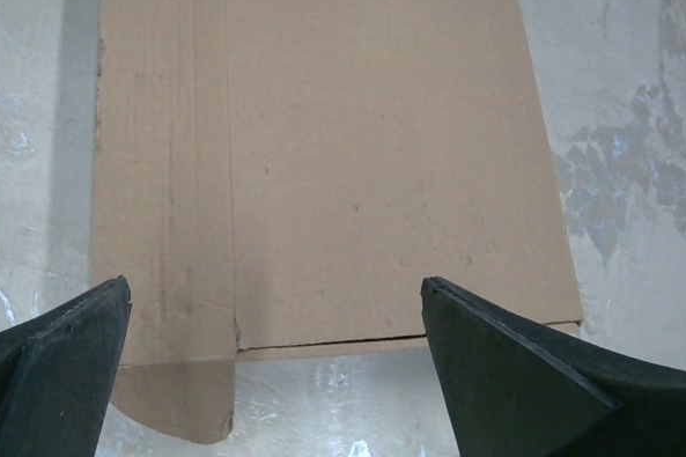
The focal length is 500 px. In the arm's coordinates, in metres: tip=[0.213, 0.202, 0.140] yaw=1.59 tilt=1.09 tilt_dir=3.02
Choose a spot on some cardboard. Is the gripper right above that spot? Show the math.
Cardboard: pixel (325, 162)
Going straight down, the gripper lands at: (233, 287)
Gap right in the picture ≈ 0.042 m
Gap up in the picture ≈ 0.059 m
Picture right, in the arm's axes = (cos(yaw), sin(yaw)) = (cos(1.59), sin(1.59)) = (-0.019, 1.000)
Picture up, in the arm's axes = (-sin(yaw), cos(yaw)) = (-1.000, -0.019)
Move = gap right * picture right + gap up * picture up = 0.042 * (-0.019, 1.000) + 0.059 * (-1.000, -0.019) = (-0.060, 0.041) m
Goal = tip + move = (0.213, 0.202) + (-0.060, 0.041) = (0.153, 0.243) m
Distance to move = sqrt((-0.060)^2 + 0.041^2) = 0.073 m
Lined up (within 0.02 m)? 0.073 >= 0.02, so no
